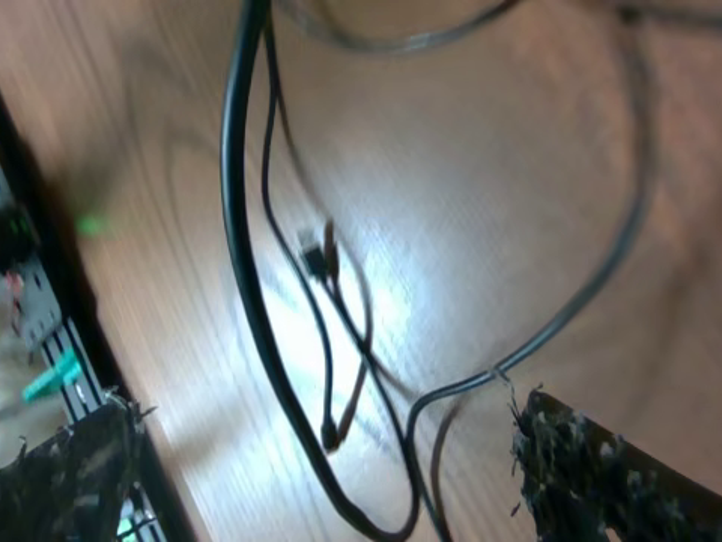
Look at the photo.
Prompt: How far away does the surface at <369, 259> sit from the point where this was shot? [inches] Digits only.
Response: 12.0

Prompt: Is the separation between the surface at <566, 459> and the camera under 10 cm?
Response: yes

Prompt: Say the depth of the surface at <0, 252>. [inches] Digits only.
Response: 15.4

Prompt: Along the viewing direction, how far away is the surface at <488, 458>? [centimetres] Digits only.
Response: 28.2

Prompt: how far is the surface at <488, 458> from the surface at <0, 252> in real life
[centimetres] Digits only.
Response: 41.6

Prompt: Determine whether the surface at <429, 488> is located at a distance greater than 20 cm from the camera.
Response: yes

